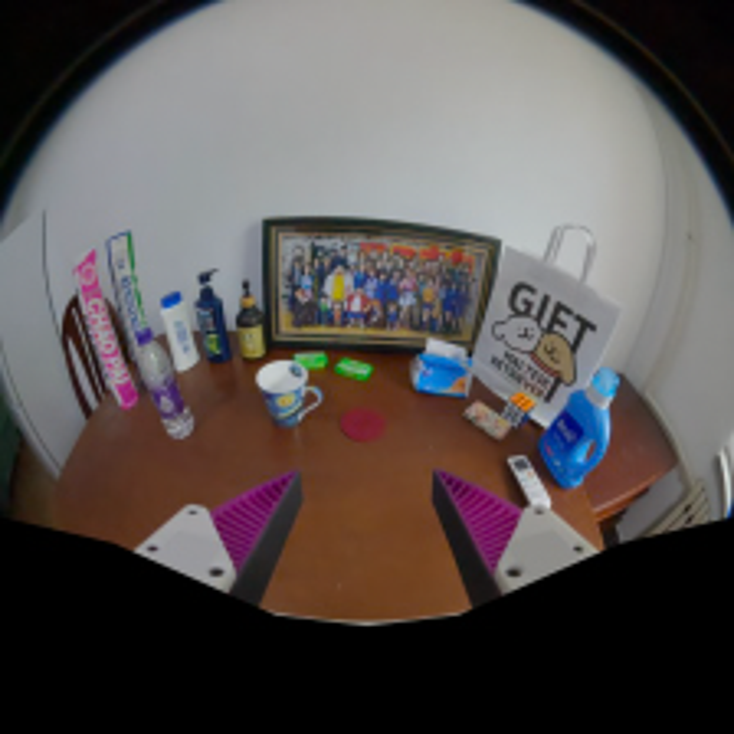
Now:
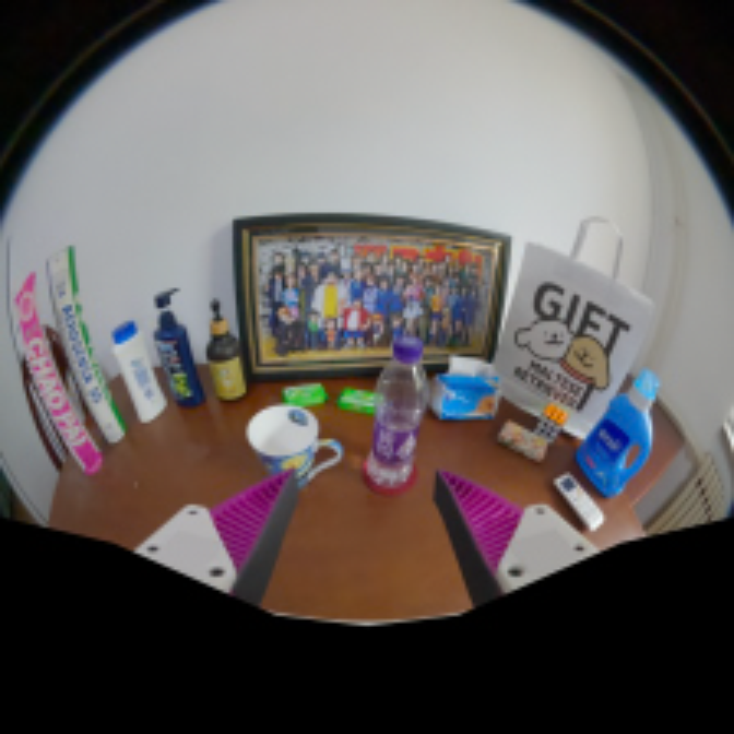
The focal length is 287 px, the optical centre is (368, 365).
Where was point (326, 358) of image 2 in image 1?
[332, 333]
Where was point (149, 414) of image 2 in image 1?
[183, 365]
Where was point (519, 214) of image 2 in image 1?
[515, 220]
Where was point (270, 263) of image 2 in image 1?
[291, 254]
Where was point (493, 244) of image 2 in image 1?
[484, 247]
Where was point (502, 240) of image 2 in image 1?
[493, 244]
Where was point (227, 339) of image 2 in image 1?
[253, 311]
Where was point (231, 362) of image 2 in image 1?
[254, 328]
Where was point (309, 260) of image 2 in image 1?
[323, 253]
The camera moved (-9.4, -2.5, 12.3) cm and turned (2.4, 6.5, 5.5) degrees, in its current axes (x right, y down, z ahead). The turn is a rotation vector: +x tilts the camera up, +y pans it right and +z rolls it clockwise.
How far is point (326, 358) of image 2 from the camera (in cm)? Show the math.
Same point in image 1: (332, 333)
Lens distortion: small
Without the rotation = (332, 333) rotated by (-2.4, -6.5, -5.5) degrees = (296, 350)
Parallax in x = 296 - 326 = -30 px
Pixels from centre = 296 - 368 = -72 px
Depth = (focal length * move right - pixels from centre * move ahead) / parallax = (287 * (-9.4) - (-72) * 12.3) / (-30) = (-2697.8 - (-885.6)) / (-30) = -1812.2 / (-30) = 60.4 cm
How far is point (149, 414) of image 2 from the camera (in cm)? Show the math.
Same point in image 1: (183, 365)
Lens distortion: too large to triangulate
Estimated depth ~ 44.1 cm
